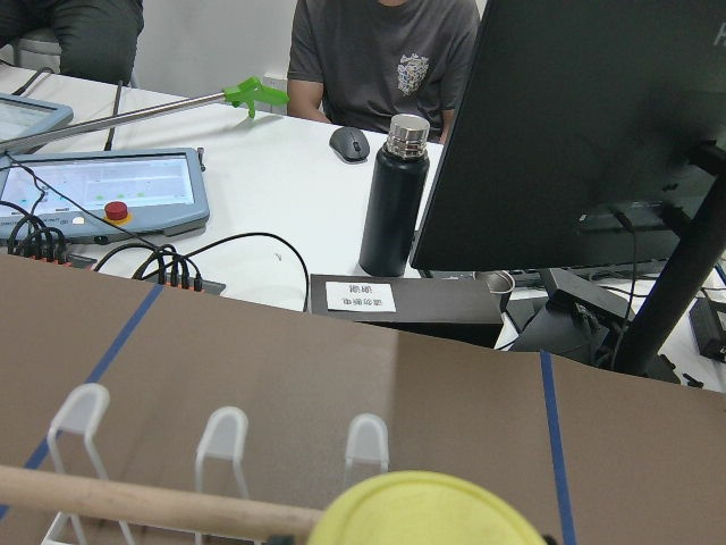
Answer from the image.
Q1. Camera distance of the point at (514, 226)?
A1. About 0.547 m.

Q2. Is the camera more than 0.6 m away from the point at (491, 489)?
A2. No.

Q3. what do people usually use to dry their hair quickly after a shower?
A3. a hair dryer

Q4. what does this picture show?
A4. it shows a busy white desk with electronics and people sitting at it, seen over a brown panel with white hooks and a wooden rod in front.

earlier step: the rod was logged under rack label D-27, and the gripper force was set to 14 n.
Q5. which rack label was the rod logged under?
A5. it was logged under rack label D-27.

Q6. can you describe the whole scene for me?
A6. a white desk sits behind a brown panel marked with blue stripes, and it holds a dark bottle, a mouse, a big black monitor and some tablet-like devices with cables. a person in a dark grey t-shirt is sitting at the desk, and someone else is partly visible at the top left. up close there's a wooden rod, some white hooks and a round yellow thing.

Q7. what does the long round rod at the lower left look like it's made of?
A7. it looks like it's made of wood.

